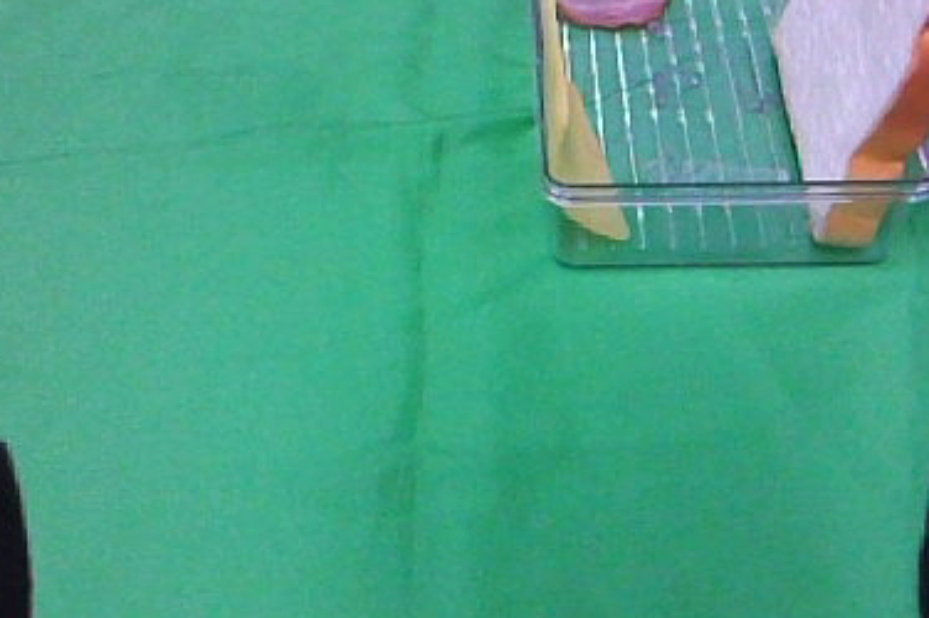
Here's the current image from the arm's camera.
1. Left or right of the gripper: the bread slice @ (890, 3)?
My answer: right.
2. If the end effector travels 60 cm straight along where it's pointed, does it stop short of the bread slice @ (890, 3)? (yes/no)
No
